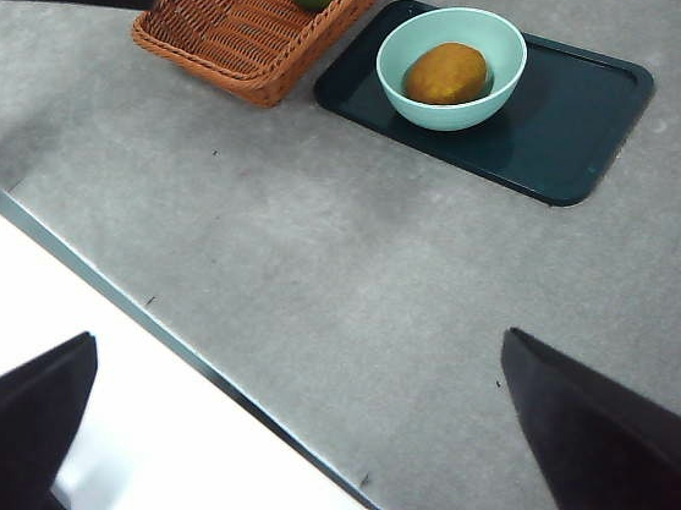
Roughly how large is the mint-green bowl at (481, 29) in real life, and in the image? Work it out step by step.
Real span: about 12.0 cm
Edge pixels: (388, 96), (522, 35)
Span in the image = sqrt((522 - 388)^2 + (96 - 35)^2) = 147 px
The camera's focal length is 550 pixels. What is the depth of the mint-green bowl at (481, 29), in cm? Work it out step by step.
Distance from the camera = focal length * real span / span in the image = 550 * 12.0 / 147 = 44.9 cm
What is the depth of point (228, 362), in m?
0.41
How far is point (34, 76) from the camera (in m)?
0.66
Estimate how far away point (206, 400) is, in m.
0.40
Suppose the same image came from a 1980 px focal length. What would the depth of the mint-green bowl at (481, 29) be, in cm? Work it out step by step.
Distance from the camera = focal length * real span / span in the image = 1980 * 12.0 / 147 = 161.6 cm
